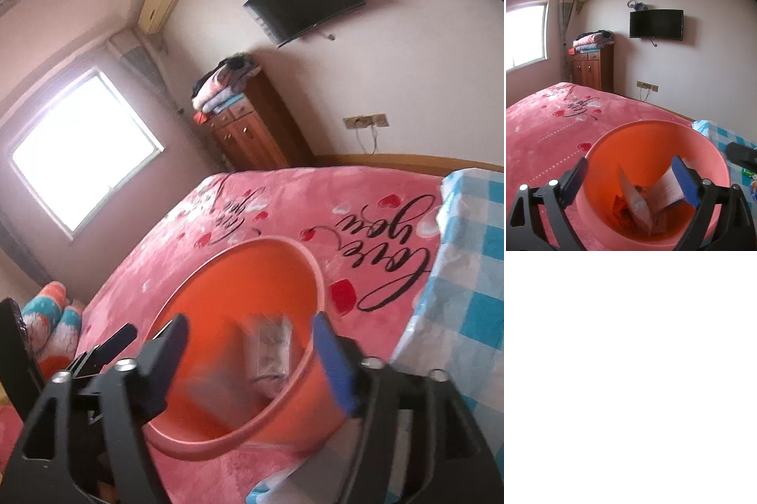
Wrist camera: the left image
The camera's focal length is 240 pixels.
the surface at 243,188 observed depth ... 41.3 inches
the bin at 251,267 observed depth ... 10.7 inches
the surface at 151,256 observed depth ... 46.6 inches
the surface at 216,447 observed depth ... 4.1 inches
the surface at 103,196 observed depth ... 87.1 inches
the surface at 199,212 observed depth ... 47.9 inches
